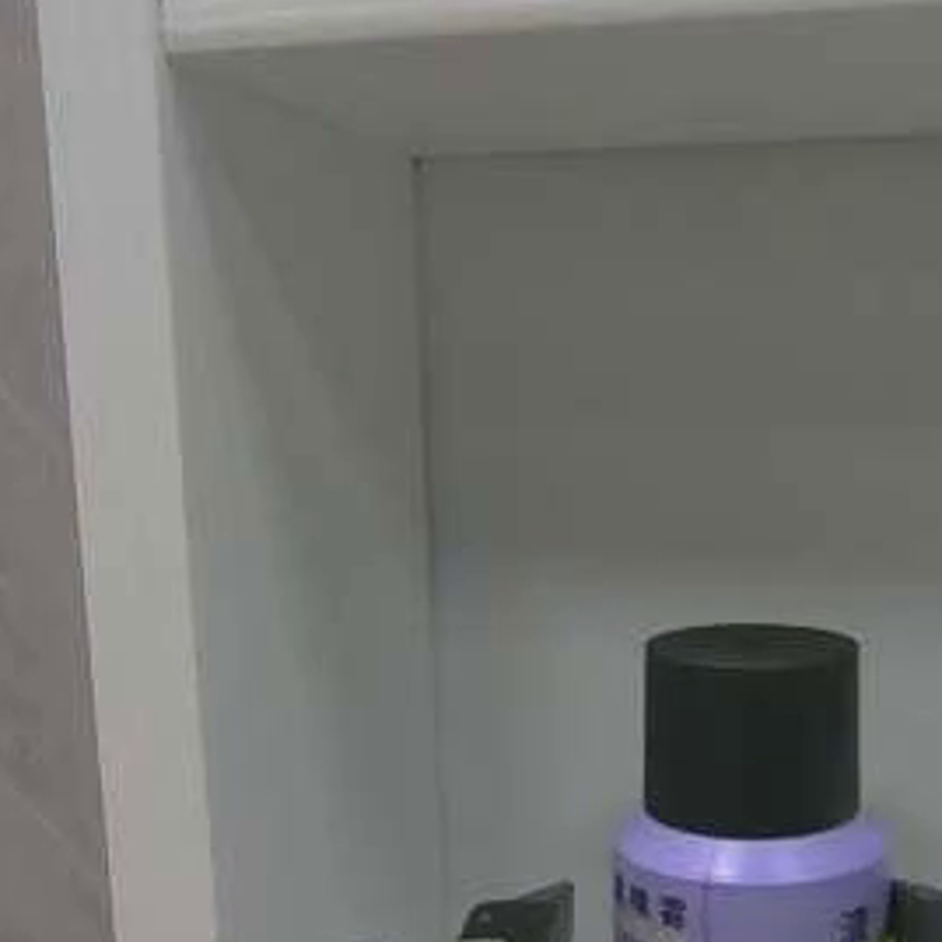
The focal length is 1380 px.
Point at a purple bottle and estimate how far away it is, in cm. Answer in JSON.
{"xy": [747, 866], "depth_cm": 20.5}
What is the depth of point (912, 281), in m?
0.26
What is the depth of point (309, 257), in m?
0.23
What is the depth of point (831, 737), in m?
0.21
